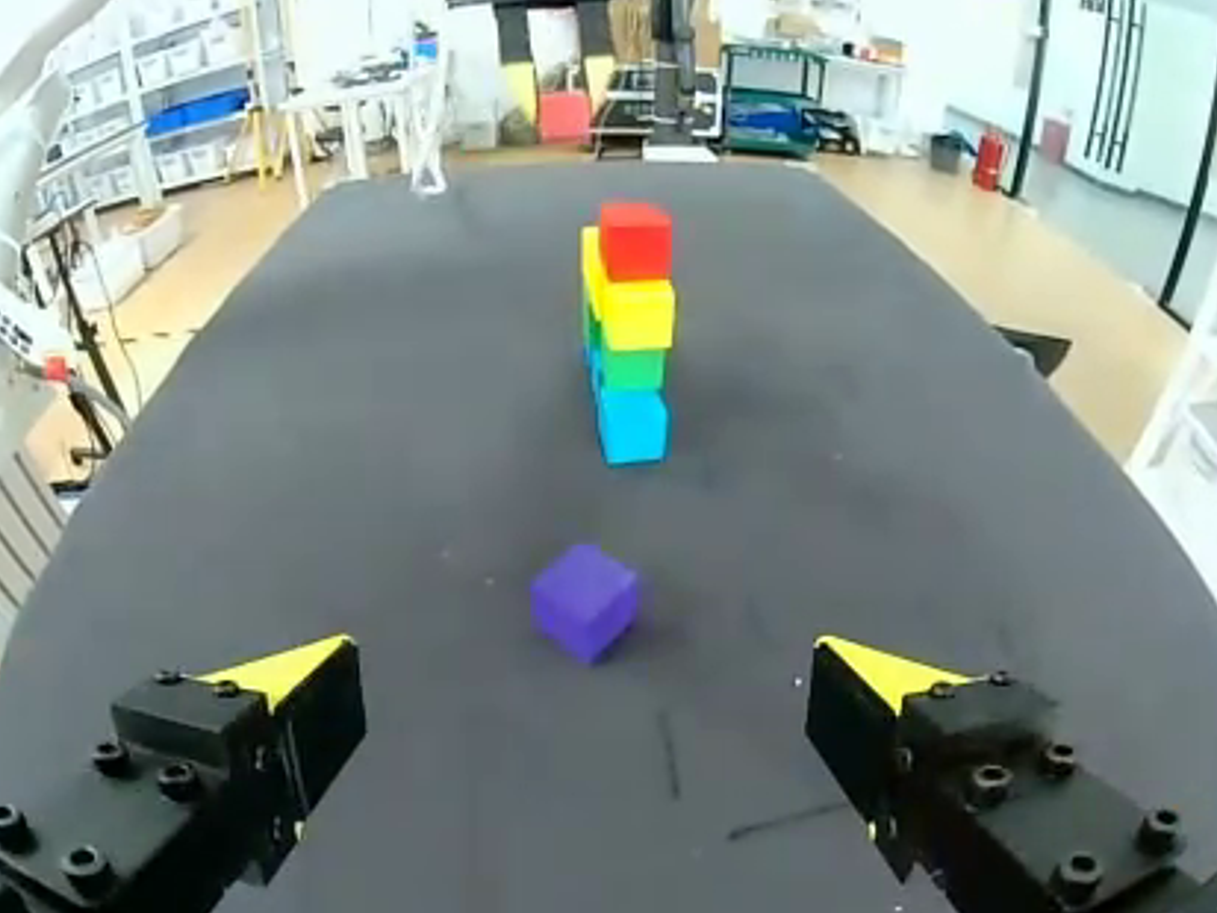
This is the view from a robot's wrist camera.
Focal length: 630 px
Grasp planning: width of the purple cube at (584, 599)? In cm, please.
3.9 cm.
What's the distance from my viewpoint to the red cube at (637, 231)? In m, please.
0.282 m.
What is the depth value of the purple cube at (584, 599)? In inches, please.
8.9 in.
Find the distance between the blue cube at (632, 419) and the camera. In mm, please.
315 mm.
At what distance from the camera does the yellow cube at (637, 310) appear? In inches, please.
11.4 in.
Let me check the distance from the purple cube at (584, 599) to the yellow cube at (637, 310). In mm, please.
137 mm.
